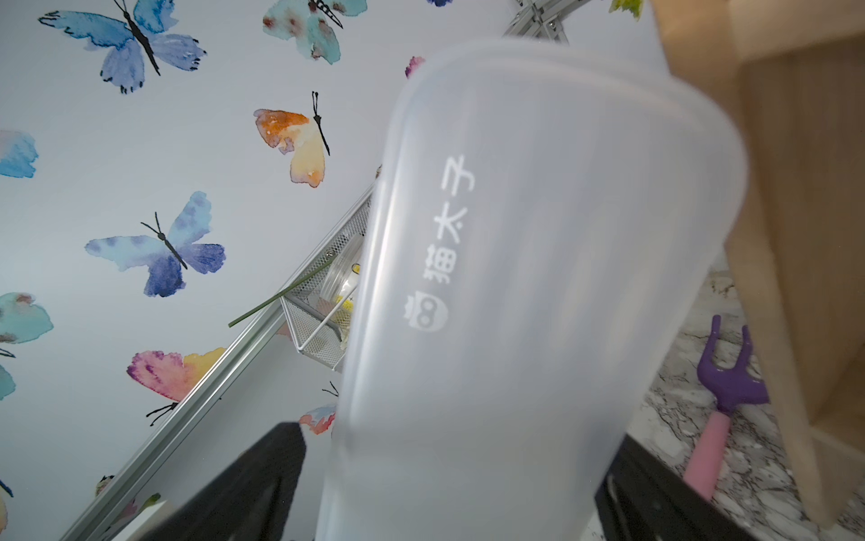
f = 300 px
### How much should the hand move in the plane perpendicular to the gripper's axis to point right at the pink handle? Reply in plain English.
The planar move that aligns the end effector with the pink handle is 29.2 cm to the right and 22.6 cm down.

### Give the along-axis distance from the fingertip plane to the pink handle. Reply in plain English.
The forward offset of the pink handle from the gripper's fingertips along the gripper's axis is 14.6 cm.

